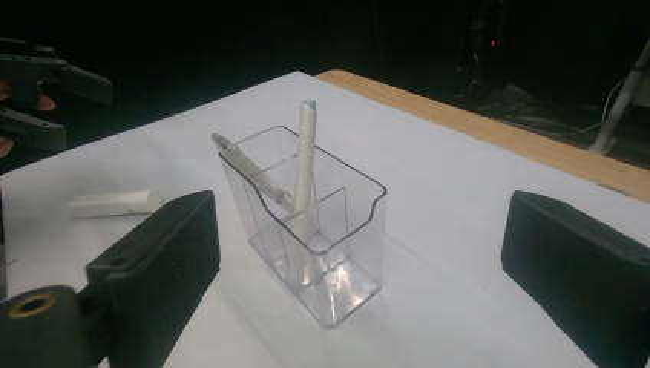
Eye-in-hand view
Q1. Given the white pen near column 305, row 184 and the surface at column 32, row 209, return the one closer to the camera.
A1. white pen near column 305, row 184

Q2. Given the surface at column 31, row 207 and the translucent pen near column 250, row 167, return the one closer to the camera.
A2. translucent pen near column 250, row 167

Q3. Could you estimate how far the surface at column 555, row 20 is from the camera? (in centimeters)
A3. 154.4

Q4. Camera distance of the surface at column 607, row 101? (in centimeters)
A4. 146.9

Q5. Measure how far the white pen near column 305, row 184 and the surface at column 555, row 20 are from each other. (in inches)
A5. 72.9

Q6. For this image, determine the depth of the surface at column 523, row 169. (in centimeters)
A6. 38.2

